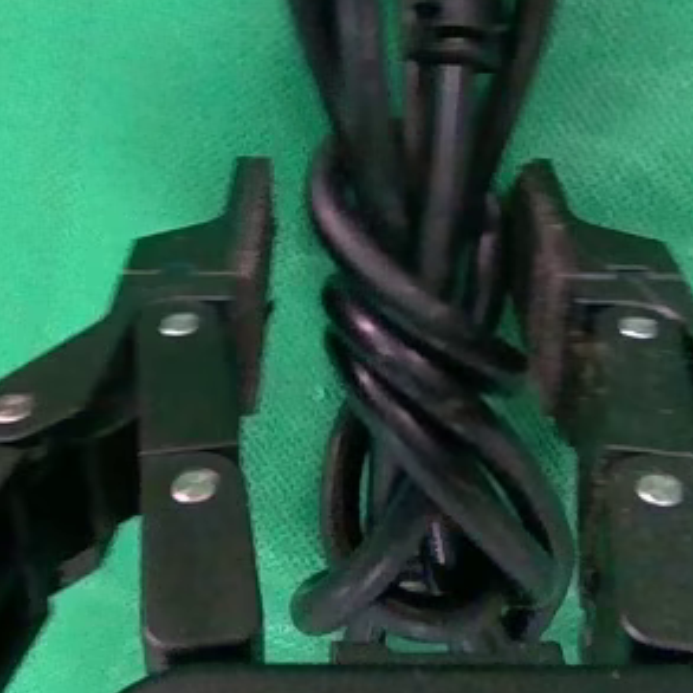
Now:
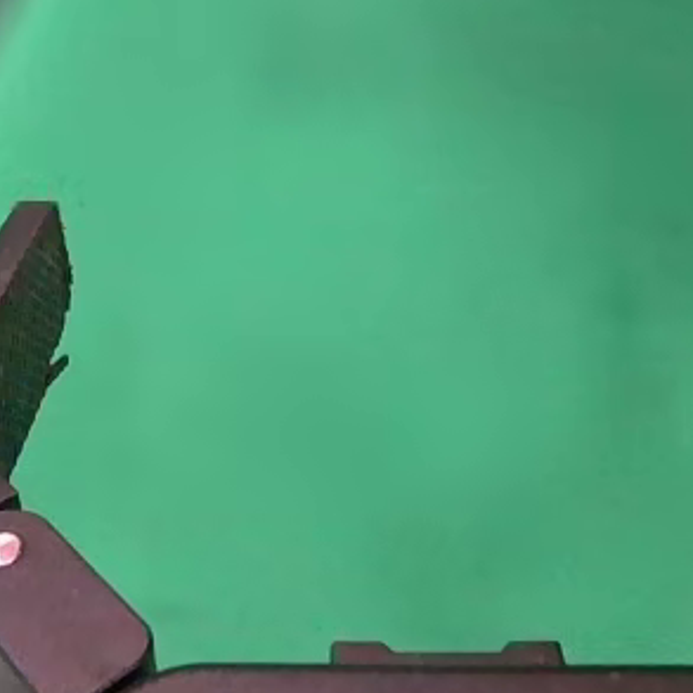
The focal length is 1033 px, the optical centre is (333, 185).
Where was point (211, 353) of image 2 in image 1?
out of view
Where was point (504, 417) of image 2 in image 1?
out of view
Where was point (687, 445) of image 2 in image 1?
out of view
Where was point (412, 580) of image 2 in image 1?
out of view
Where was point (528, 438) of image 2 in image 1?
out of view
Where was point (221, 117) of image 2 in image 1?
out of view
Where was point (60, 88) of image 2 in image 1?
out of view
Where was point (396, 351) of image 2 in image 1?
out of view
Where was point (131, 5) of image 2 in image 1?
out of view
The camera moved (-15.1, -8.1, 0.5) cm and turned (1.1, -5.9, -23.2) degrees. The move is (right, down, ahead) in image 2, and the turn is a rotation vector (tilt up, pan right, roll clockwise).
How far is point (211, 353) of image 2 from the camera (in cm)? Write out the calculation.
In image 1: out of view, so can't triangulate
Depth ≈ 22.2 cm
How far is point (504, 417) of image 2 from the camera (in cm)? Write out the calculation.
In image 1: out of view, so can't triangulate
Depth ≈ 20.0 cm
